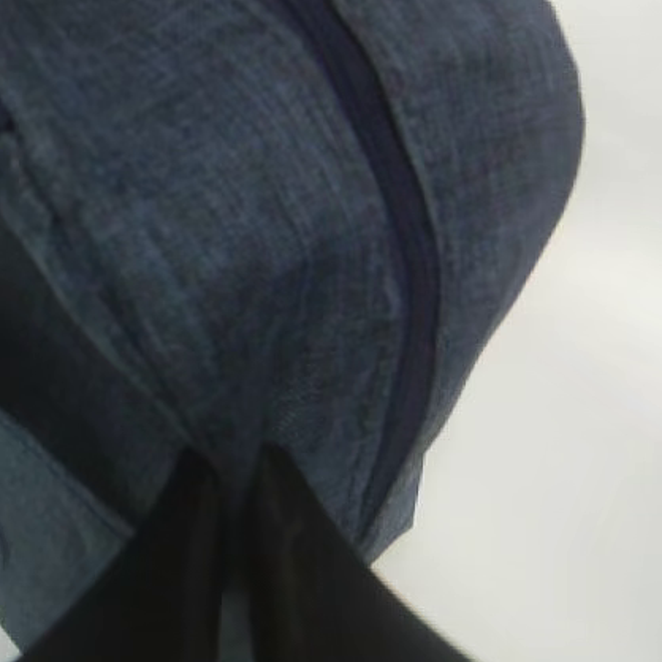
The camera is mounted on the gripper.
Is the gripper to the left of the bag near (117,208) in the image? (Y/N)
N
